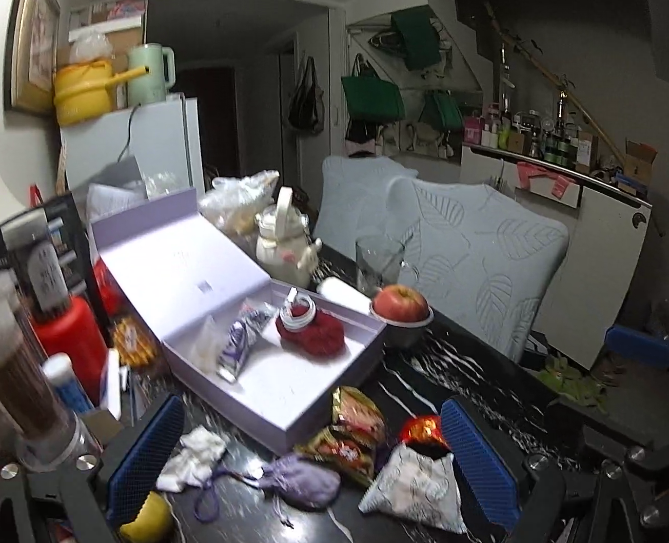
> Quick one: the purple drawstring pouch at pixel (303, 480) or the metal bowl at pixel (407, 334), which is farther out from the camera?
The metal bowl
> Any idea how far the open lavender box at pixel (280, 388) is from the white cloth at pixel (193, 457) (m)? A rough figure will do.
0.15 m
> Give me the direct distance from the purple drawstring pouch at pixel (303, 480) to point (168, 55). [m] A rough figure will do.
1.35 m
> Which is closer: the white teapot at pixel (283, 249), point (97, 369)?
Point (97, 369)
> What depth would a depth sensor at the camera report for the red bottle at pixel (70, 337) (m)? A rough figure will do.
0.25 m
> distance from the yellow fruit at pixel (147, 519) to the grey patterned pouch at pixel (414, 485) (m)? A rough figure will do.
0.24 m
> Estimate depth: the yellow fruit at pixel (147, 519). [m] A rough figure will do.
0.17 m
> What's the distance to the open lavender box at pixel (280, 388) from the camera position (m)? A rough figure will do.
0.38 m
